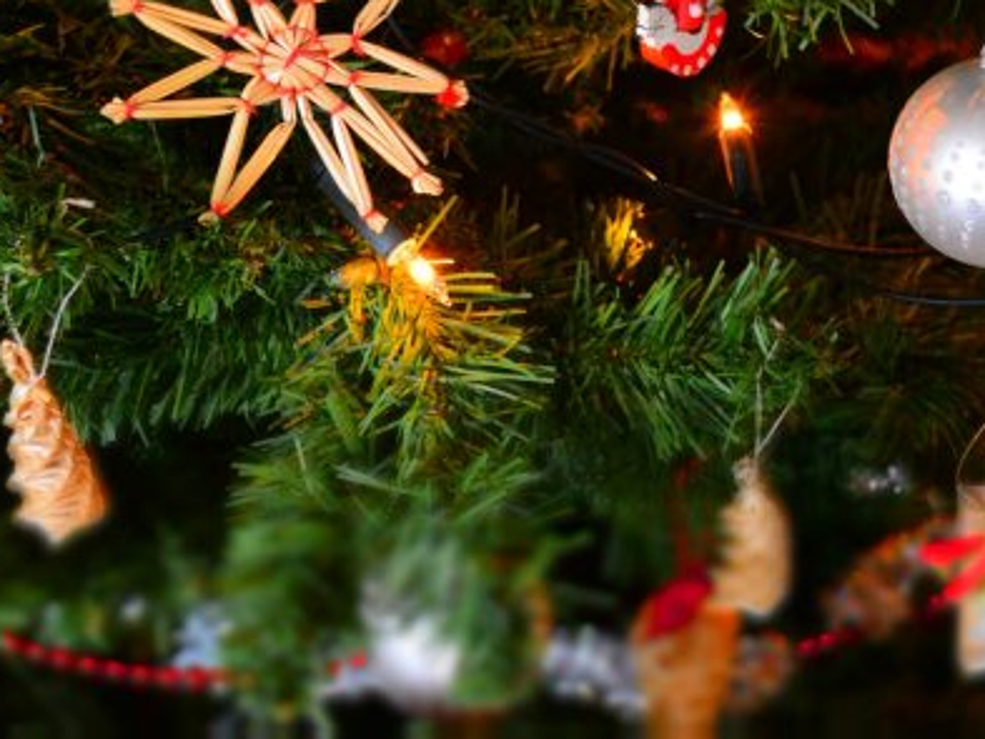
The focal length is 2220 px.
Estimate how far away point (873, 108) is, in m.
0.755
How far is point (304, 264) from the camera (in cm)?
66.7
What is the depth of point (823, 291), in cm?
70.9
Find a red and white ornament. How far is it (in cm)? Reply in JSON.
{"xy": [682, 16], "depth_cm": 62.9}
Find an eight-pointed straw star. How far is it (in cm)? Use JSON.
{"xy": [291, 56], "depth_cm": 61.4}
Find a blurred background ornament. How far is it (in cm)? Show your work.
Position in the image: (753, 547)
Endpoints: (753, 459), (755, 617)
Apparent span = sqrt((755 - 753)**2 + (617 - 459)**2) = 158 px
True span ~ 4.0 cm
Depth = focal length * true span / apparent span = 2220 * 4.0 / 158 = 56.2 cm
